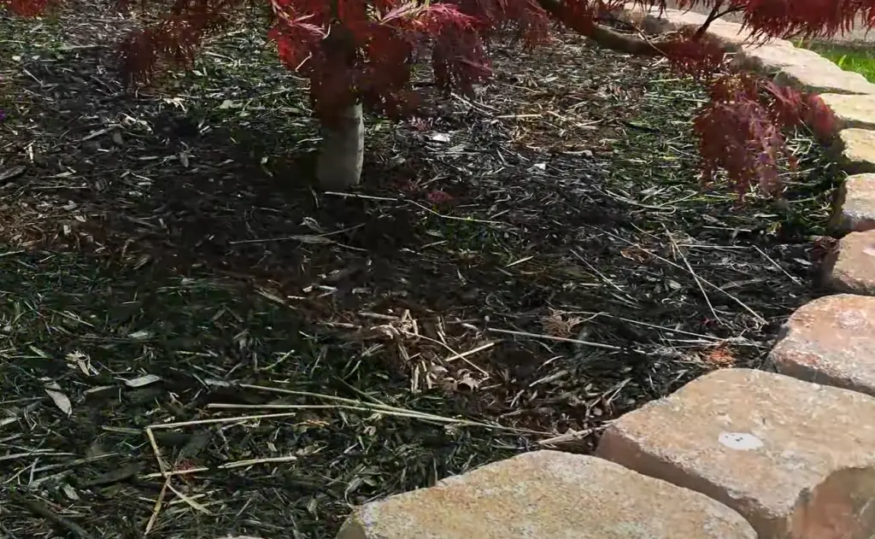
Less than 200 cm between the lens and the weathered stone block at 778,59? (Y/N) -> N
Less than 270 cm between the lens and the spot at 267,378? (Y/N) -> Y
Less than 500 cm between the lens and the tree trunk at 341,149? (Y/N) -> Y
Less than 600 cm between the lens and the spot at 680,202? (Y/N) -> Y
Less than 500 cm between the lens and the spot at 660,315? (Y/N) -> Y
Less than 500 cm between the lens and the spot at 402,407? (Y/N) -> Y
